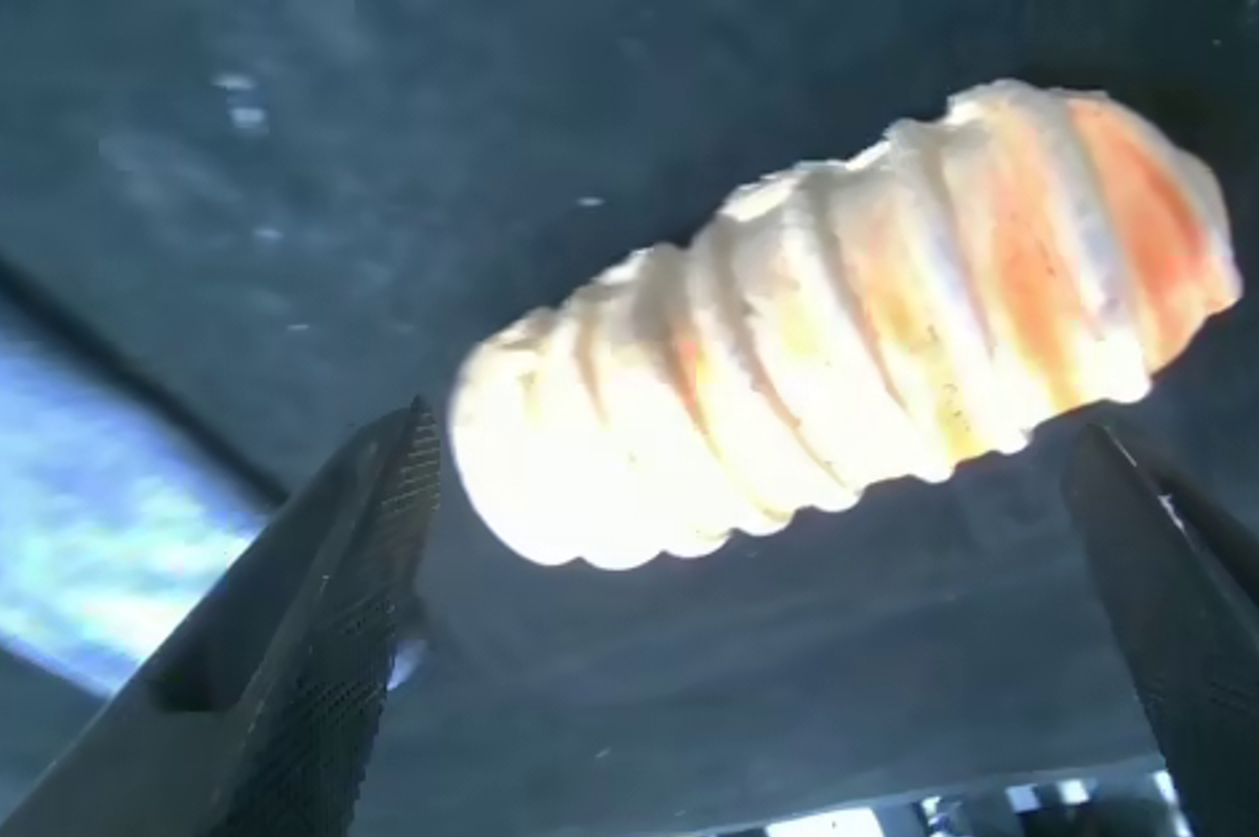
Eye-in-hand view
1. length the ridged bread roll please
[A] 37 cm
[B] 23 cm
[C] 14 cm
C
2. What's the camera's distance to the ridged bread roll?
[A] 13 cm
[B] 25 cm
[C] 49 cm
A
3. 10 cm: is the ridged bread roll wider than that?
[A] No
[B] Yes
A
